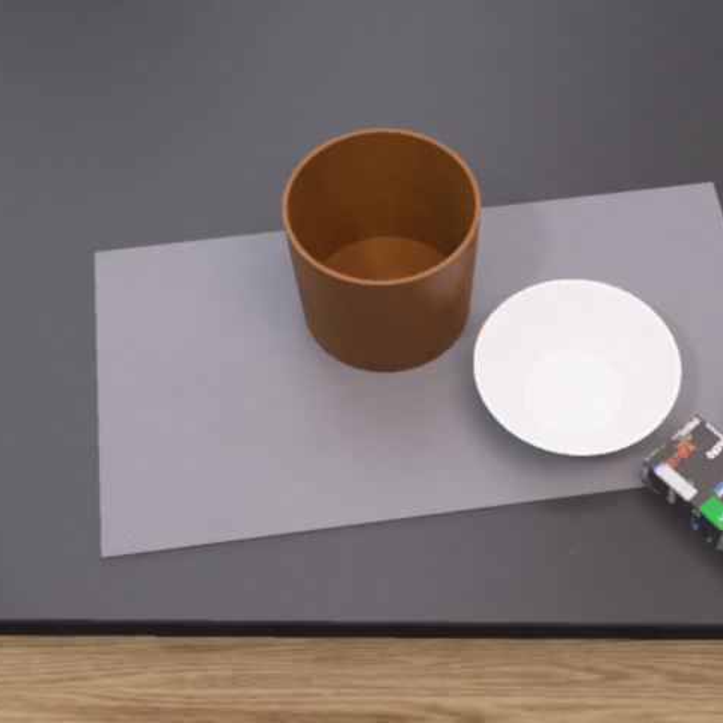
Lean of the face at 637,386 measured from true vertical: 42 degrees
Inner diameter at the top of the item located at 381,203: 5.1 inches
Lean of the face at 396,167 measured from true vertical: 2 degrees
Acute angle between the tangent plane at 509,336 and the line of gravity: 42 degrees
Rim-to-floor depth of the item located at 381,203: 4.6 inches
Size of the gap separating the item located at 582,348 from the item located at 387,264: 0.8 inches
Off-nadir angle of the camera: 32 degrees
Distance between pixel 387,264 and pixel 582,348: 6.5 inches
